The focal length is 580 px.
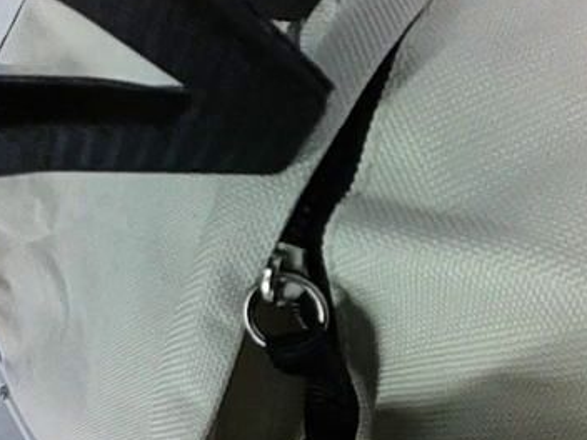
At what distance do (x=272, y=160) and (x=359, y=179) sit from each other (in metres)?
0.02

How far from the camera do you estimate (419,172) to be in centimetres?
8.6

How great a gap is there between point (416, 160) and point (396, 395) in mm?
38

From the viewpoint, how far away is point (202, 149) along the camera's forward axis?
7.5 centimetres

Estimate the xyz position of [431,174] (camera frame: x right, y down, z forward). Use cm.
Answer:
(2.1, -0.7, 8.5)

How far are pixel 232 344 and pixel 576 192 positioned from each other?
0.06 m

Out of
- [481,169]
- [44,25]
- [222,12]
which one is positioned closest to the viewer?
[222,12]

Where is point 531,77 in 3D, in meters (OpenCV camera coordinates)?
(0.037, -0.022, 0.082)

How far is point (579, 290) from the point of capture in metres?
0.07

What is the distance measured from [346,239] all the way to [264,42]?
0.119 ft

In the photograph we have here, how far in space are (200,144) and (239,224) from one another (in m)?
0.02

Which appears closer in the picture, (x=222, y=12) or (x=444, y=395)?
(x=222, y=12)

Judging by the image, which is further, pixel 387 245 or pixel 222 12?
pixel 387 245

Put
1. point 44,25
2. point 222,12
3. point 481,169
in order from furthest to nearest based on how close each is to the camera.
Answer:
point 44,25 > point 481,169 > point 222,12

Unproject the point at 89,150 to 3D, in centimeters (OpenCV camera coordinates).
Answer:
(-2.7, -0.9, 7.2)

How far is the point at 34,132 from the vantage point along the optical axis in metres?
0.07

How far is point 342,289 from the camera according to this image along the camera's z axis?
9.1cm

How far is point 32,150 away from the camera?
71 mm

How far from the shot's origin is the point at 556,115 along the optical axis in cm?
8.0

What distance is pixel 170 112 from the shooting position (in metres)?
0.07

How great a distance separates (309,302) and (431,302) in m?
0.02

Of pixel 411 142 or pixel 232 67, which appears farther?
pixel 411 142

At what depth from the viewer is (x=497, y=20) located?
0.290 feet
